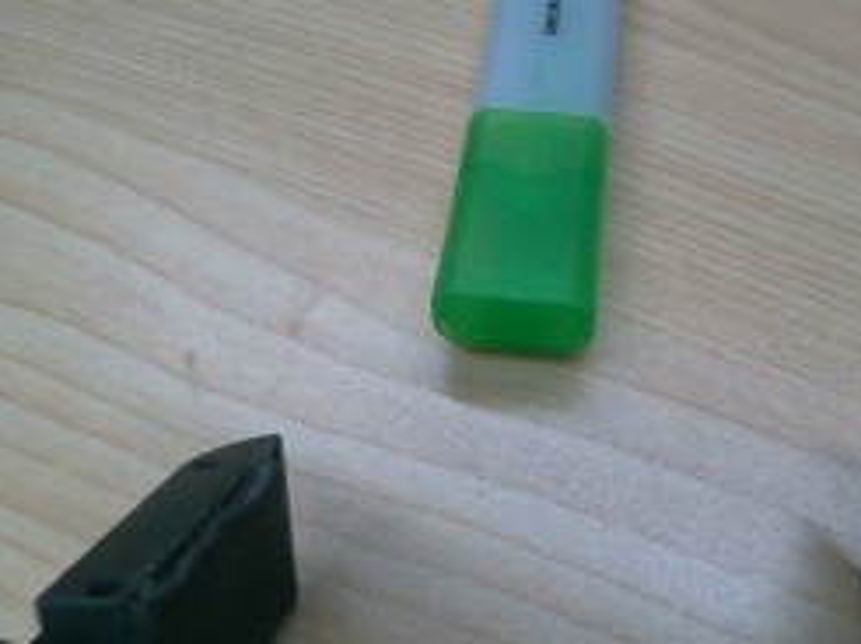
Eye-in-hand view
the green cap aperture needed = 0.9 inches
